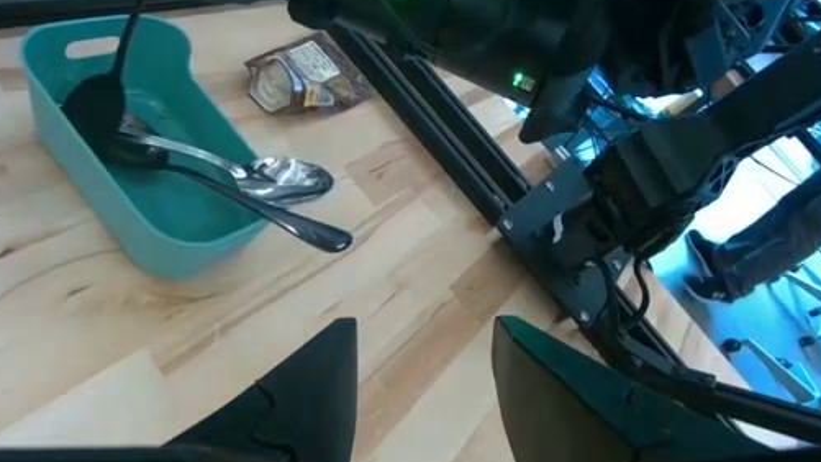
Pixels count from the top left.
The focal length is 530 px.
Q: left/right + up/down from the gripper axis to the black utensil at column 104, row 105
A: Left: 17.7 centimetres / up: 2.9 centimetres.
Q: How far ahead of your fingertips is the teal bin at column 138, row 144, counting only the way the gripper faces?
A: Approx. 22.0 centimetres.
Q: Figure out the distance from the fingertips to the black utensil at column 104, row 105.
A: Approx. 28.8 centimetres.
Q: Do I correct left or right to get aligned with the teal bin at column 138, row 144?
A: Left.
